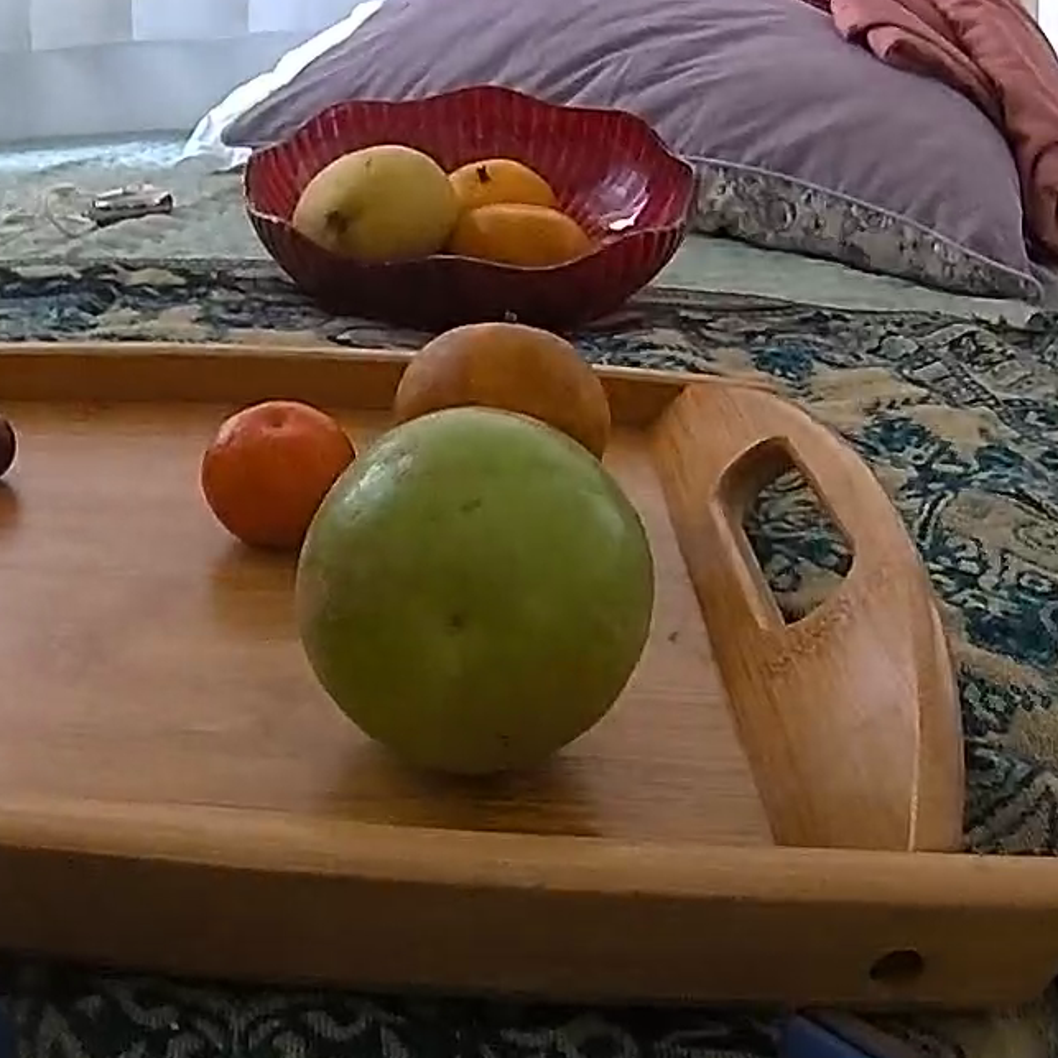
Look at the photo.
Q: Which side of the green fruit near x=476, y=570 is the small orange near x=273, y=459 on, left or right?
A: Left
Q: If the small orange near x=273, y=459 were turned to face the green fruit near x=476, y=570, would it be facing to the right or left in the photo?
A: Right
